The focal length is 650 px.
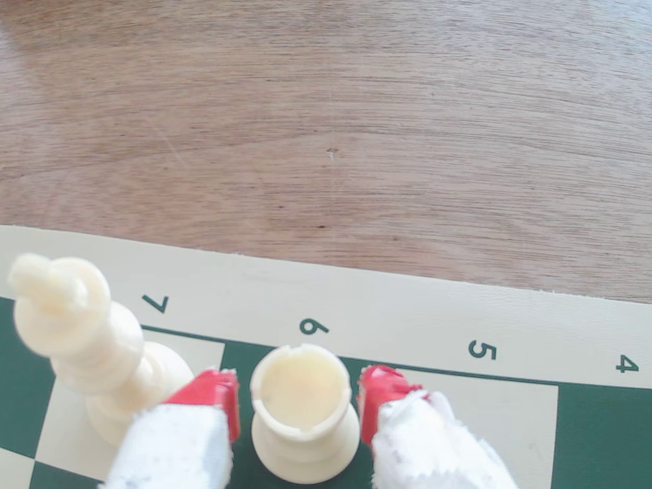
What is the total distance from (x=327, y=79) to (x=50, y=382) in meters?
0.112

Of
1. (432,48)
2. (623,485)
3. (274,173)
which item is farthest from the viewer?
(432,48)

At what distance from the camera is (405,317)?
14.1cm

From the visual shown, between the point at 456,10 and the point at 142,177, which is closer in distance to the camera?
the point at 142,177

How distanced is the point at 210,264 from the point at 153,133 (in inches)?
1.83

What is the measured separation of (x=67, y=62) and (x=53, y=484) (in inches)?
5.27

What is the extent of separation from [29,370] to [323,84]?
0.364ft

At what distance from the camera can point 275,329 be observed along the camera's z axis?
14.0 centimetres

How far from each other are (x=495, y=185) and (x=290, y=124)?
57mm

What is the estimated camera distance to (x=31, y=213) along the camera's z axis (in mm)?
157

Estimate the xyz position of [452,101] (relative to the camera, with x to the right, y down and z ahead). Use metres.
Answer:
(0.036, -0.041, 0.176)

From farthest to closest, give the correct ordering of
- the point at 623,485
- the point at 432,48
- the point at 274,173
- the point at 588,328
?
the point at 432,48 → the point at 274,173 → the point at 588,328 → the point at 623,485

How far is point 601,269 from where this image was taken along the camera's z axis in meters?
0.148

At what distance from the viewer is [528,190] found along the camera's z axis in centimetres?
16.0

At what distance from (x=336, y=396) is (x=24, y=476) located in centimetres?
7.5

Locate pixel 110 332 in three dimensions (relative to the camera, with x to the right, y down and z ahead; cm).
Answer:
(-3.2, 1.3, 9.2)

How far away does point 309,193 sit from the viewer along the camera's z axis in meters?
0.159

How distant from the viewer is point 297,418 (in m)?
0.111

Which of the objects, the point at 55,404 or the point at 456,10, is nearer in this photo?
the point at 55,404

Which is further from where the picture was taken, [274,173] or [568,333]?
[274,173]

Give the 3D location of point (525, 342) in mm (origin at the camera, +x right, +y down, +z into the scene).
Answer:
(45, 22, 138)

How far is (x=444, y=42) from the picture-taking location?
18.8 cm

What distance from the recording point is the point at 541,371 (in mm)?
134
